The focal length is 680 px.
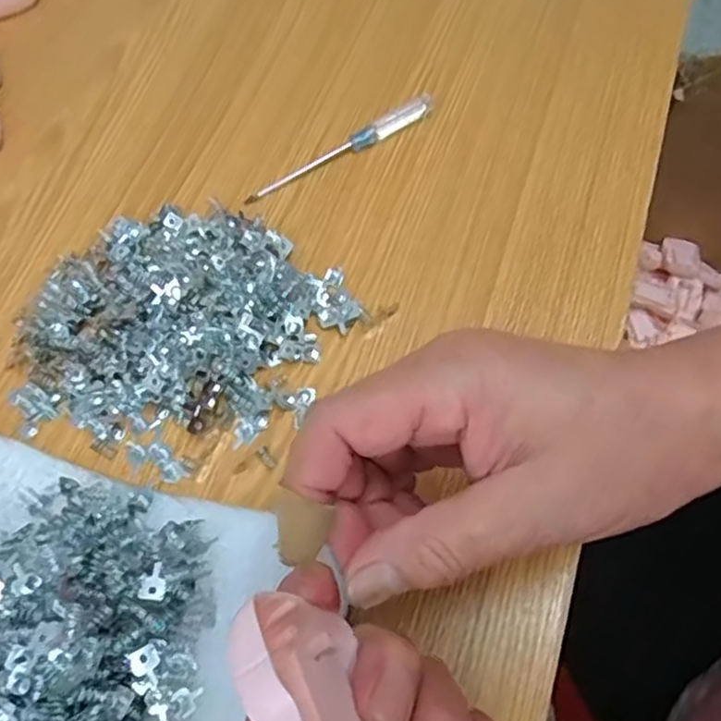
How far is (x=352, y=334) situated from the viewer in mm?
336

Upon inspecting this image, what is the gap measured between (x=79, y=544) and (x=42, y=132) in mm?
266

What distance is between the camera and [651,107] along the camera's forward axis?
0.396m

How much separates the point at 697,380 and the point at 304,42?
13.40 inches

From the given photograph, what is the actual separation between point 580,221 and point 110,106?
0.288 m

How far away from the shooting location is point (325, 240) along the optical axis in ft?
1.187

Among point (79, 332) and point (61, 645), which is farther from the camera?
point (79, 332)

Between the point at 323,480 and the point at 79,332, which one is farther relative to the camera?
the point at 79,332

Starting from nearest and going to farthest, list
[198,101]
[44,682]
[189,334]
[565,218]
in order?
[44,682]
[189,334]
[565,218]
[198,101]

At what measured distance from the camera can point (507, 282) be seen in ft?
1.139

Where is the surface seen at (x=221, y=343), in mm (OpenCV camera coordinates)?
(-66, -8, 320)

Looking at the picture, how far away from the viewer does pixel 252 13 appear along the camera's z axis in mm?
452

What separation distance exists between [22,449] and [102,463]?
36 millimetres

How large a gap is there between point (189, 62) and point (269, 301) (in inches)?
7.85

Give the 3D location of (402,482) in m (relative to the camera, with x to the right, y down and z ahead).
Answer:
(0.015, 0.044, 0.247)

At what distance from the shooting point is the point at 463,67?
41.8cm

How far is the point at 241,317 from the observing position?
32.6 centimetres

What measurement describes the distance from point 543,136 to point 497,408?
24.9 centimetres

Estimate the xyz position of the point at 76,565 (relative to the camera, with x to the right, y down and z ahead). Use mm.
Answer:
(-109, 79, 261)

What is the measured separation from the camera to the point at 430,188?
0.376 meters

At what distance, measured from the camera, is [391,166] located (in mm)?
385

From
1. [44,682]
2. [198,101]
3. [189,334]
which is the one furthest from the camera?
[198,101]
